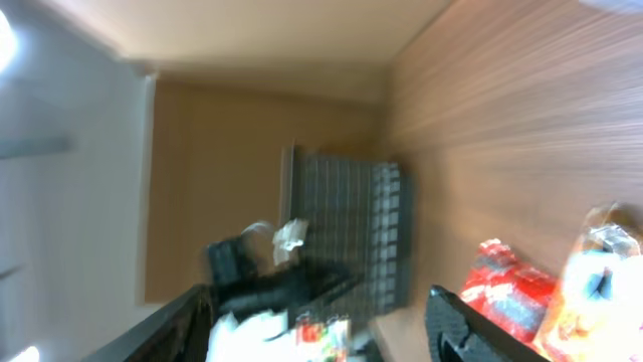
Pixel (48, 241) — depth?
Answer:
2.15 metres.
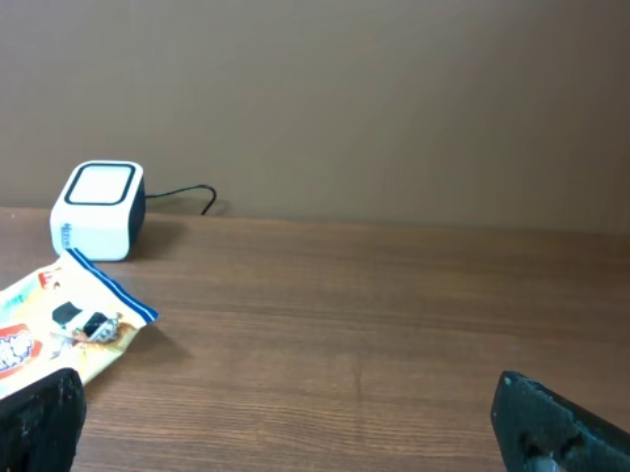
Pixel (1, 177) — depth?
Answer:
0.60 metres.
